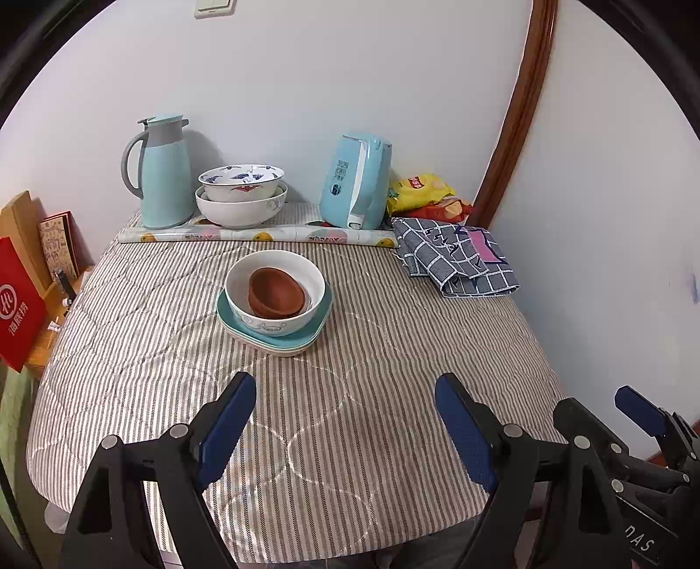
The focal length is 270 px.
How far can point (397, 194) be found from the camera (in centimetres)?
59.0

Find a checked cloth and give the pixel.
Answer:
(455,258)

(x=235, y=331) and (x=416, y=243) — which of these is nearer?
(x=235, y=331)

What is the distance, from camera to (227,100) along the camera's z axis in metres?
0.422

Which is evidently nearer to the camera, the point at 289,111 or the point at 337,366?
the point at 337,366

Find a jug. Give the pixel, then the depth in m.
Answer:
(164,175), 0.396 m

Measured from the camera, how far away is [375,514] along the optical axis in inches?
8.42

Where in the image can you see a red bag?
(20,307)

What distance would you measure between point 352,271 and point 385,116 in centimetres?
40.3

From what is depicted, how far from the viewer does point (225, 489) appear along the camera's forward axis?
203mm

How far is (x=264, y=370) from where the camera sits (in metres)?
0.311

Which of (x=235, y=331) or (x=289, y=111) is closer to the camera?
(x=235, y=331)

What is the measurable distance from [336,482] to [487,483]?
0.739 feet

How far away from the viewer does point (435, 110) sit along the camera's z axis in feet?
1.712

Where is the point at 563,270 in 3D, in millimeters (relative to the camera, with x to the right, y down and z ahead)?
(524, -80, 485)

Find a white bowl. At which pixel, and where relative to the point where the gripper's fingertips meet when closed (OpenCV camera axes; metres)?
(280, 322), offset (-0.069, -0.015, 0.151)

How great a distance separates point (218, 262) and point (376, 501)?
1.406 feet

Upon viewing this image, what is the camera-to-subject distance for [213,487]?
7.89 inches

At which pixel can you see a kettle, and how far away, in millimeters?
(357, 182), 483 millimeters

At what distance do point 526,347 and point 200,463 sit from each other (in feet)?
1.789

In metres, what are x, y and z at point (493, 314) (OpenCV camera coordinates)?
(0.293, 0.021, 0.477)

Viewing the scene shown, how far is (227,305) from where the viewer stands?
1.046ft
